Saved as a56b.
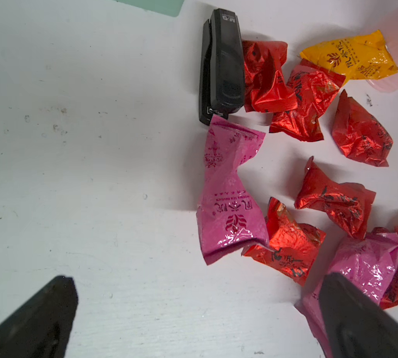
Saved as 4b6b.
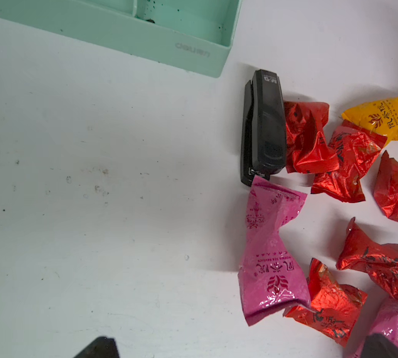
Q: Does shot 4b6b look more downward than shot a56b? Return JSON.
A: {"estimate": "no"}
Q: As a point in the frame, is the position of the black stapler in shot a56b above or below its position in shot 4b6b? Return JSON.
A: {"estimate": "above"}
